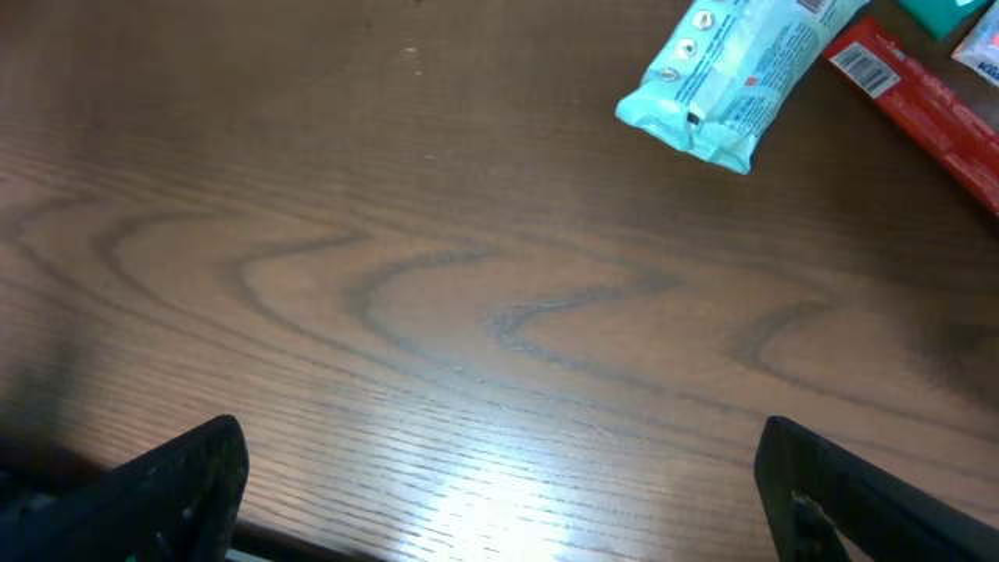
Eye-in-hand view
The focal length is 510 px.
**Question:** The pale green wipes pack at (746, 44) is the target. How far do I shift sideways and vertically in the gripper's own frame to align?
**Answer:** Aligning the claw with the pale green wipes pack at (746, 44) in the end effector's frame takes 13.7 centimeters right and 7.4 centimeters up.

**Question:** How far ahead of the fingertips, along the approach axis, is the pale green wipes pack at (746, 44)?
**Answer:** 23.4 centimeters more.

